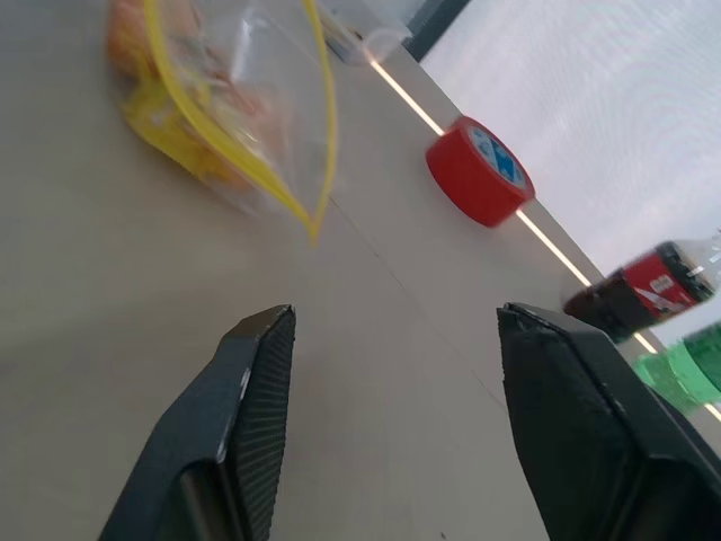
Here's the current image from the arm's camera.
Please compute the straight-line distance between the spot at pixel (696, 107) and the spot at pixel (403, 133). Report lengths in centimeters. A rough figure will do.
49 cm
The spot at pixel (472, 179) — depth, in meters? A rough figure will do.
0.42 m
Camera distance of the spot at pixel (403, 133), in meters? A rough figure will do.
0.46 m
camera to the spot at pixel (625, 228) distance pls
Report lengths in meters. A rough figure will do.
0.73 m
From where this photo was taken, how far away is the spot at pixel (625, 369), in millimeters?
65 mm
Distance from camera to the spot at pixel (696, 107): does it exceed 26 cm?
Yep
